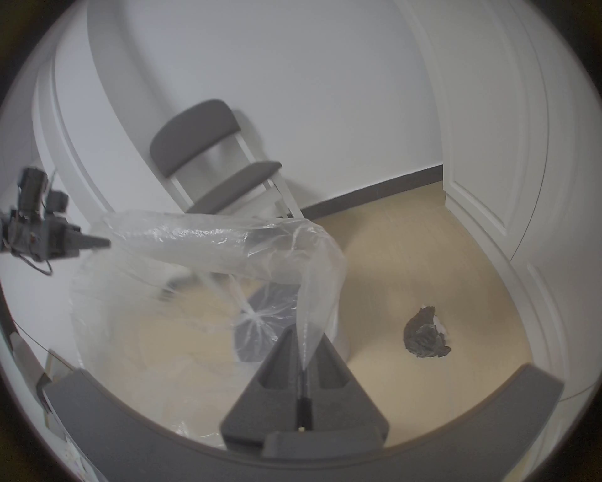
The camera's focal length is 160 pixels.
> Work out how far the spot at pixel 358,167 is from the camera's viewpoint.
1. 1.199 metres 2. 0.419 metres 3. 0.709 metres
3.
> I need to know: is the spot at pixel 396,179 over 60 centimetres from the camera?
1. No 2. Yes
2.
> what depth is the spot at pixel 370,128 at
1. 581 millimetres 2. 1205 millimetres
1.
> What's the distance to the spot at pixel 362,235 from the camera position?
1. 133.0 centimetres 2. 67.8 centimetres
2.
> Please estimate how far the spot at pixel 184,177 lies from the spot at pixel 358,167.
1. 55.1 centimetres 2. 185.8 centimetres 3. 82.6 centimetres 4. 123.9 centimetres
3.
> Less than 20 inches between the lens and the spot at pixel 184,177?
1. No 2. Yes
1.
